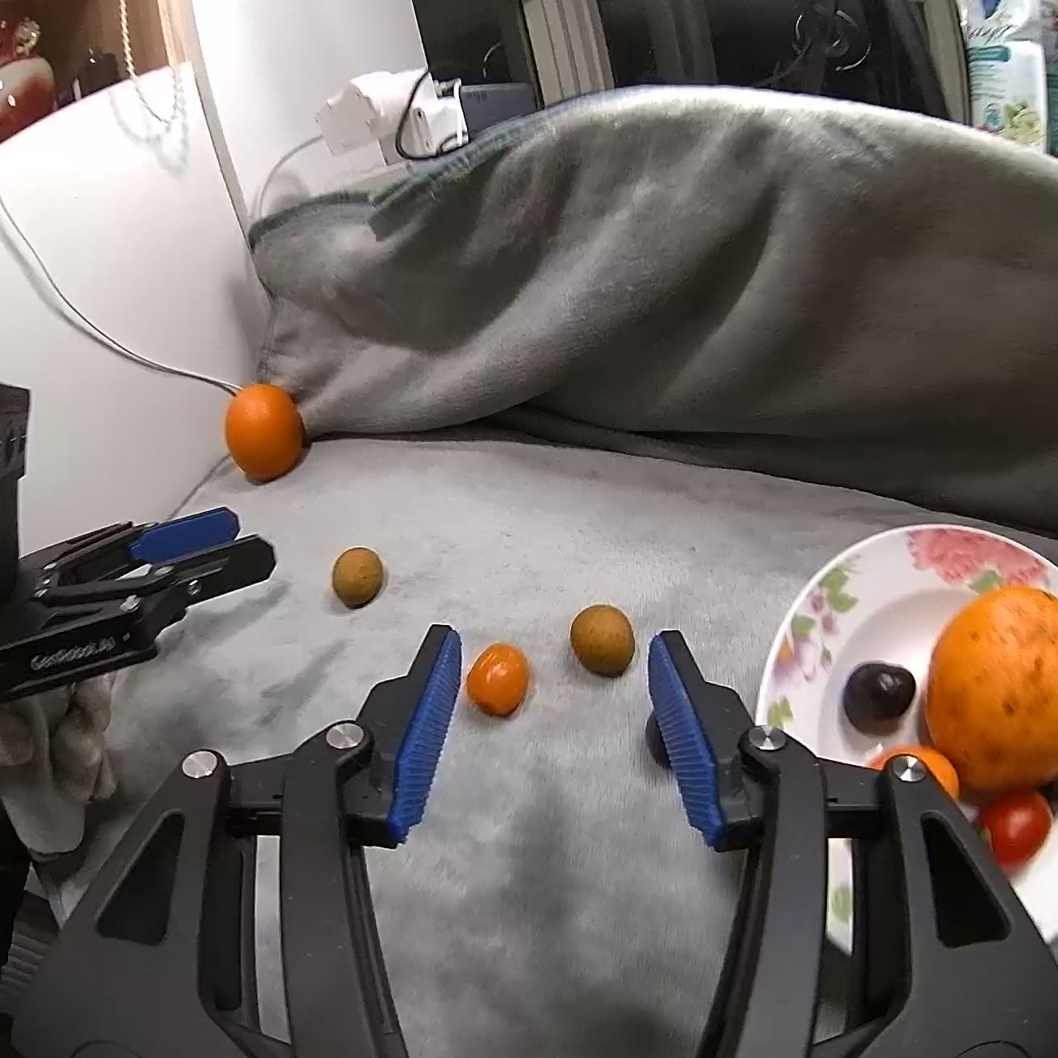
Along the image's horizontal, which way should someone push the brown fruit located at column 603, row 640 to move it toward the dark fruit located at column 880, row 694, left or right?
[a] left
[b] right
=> b
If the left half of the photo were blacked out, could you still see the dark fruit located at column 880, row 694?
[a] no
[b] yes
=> b
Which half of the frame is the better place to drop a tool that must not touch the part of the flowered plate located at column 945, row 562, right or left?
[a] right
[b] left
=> b
